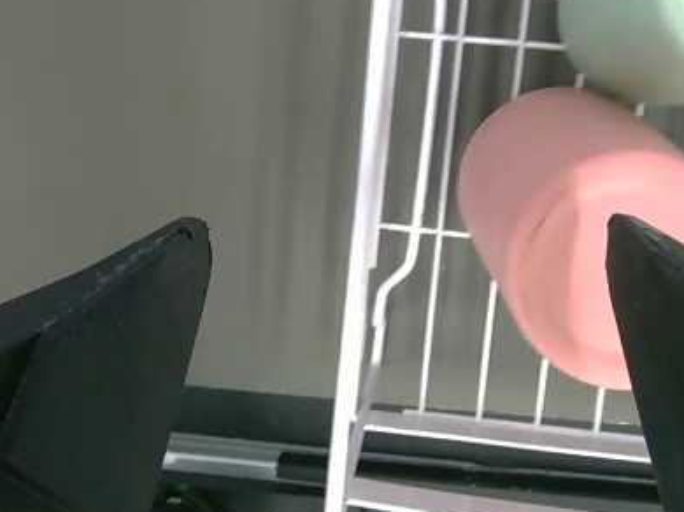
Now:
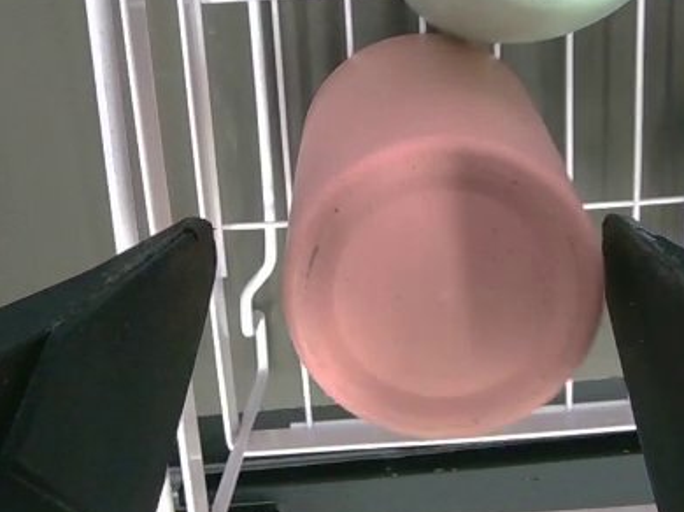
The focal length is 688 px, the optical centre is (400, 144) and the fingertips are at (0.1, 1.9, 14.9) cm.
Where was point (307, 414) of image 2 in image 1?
[421, 403]
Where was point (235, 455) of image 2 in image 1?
[358, 427]
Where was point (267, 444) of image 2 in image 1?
[383, 423]
